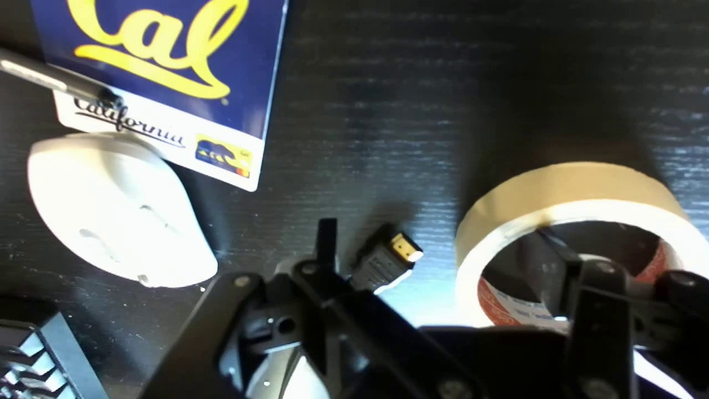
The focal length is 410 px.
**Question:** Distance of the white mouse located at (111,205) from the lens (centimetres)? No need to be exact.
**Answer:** ~17 cm

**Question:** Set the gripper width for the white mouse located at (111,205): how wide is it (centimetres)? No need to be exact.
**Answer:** ~6 cm

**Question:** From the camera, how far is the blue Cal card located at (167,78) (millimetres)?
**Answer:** ~163 mm

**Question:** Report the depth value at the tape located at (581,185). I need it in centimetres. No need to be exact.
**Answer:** ~15 cm

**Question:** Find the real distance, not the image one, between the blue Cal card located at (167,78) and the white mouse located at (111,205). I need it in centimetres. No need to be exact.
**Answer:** ~6 cm

